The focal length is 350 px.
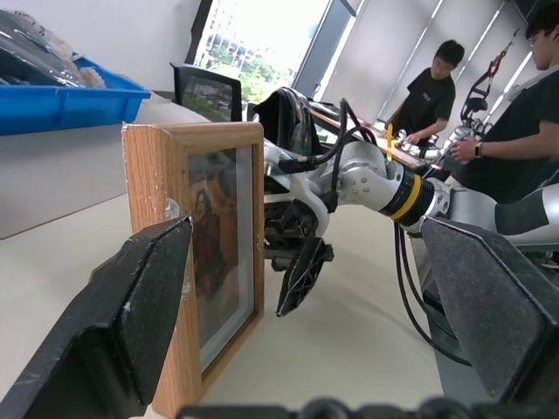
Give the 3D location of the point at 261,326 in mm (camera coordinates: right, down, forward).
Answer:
(-16, 104, 309)

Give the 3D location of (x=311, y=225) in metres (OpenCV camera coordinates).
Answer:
(0.029, 0.014, 0.316)

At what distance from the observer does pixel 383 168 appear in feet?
1.17

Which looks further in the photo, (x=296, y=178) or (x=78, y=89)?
(x=78, y=89)

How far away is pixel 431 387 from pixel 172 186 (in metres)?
0.32

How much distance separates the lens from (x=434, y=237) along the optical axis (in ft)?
0.32

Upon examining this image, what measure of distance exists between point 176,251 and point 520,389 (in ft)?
0.26

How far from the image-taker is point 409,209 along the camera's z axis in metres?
0.36

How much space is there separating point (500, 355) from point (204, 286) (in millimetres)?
187

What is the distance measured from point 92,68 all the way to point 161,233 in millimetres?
670

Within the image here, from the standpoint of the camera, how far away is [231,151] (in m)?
0.23

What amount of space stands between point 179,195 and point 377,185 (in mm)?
234

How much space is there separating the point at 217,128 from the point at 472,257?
6.44 inches

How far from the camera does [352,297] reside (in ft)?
1.35

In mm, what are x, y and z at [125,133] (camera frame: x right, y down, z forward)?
(-70, -36, 156)

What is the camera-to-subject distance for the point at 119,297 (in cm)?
6.3

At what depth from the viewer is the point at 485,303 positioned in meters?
0.07

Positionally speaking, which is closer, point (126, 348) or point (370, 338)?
point (126, 348)

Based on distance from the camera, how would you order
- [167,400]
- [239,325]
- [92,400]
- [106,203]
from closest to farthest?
1. [92,400]
2. [167,400]
3. [239,325]
4. [106,203]

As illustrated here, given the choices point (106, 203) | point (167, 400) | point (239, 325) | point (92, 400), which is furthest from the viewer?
point (106, 203)

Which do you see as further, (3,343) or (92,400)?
(3,343)

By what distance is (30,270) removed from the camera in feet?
0.91

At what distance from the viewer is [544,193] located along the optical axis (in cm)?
33.5
